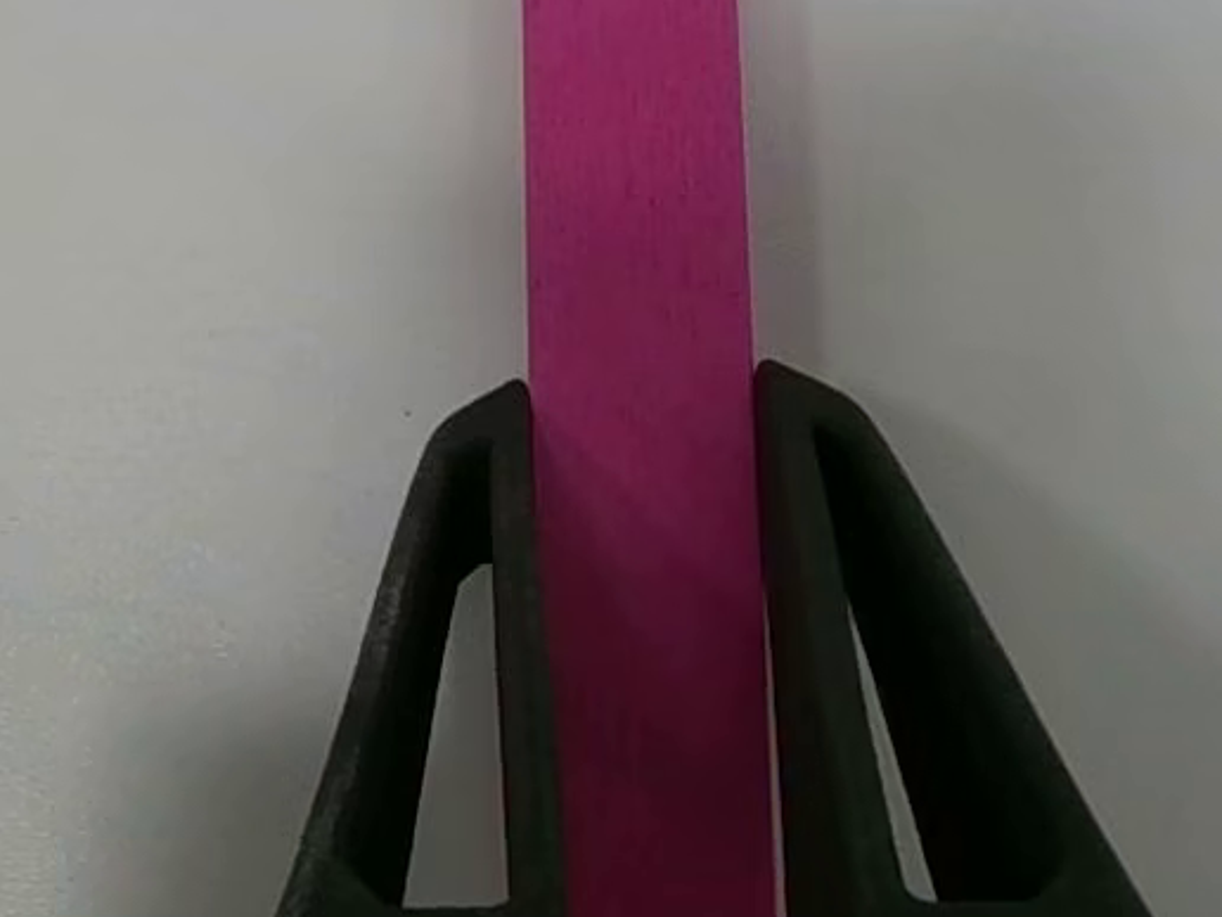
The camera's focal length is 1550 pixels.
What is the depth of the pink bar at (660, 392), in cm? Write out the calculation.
Actual size ≈ 1.8 cm
Opposite edges: (528, 399), (755, 388)
Apparent size = sqrt((755 - 528)^2 + (399 - 388)^2) = 227 px
Depth = focal length * actual size / apparent size = 1550 * 1.8 / 227 = 12.3 cm
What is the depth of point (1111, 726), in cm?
12.2
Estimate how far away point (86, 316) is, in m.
0.13
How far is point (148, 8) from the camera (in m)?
0.13
